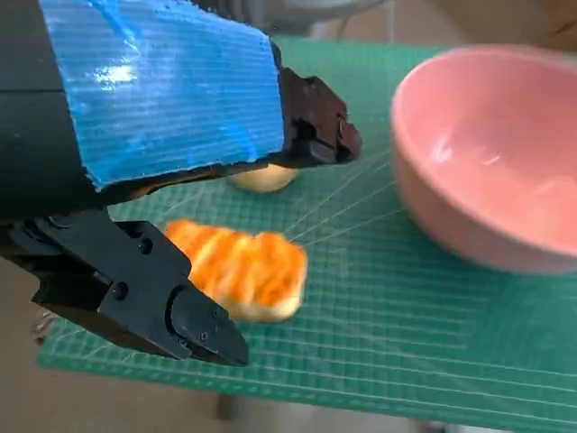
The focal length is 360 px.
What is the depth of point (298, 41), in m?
0.456
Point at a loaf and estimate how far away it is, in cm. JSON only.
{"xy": [240, 270], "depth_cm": 23.2}
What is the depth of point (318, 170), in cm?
33.6
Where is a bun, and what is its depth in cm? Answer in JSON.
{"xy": [262, 178], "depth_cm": 30.7}
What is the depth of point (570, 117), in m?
0.289
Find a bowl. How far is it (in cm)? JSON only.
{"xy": [487, 172], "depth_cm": 31.4}
